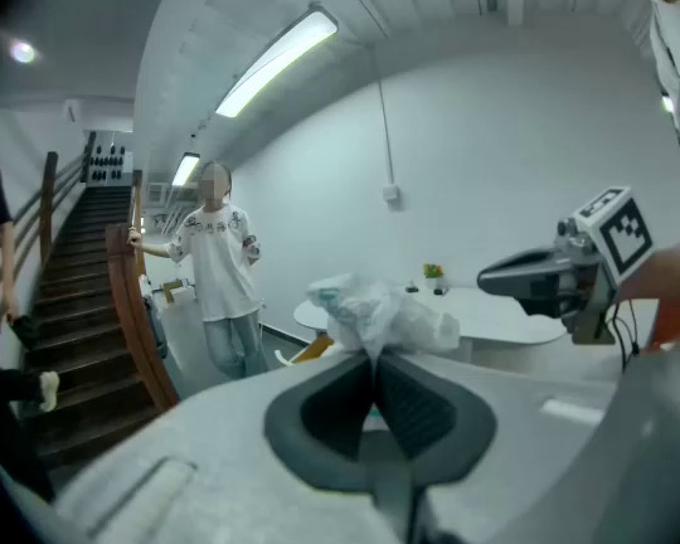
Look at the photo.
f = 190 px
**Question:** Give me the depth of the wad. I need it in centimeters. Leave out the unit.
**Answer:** 10.6

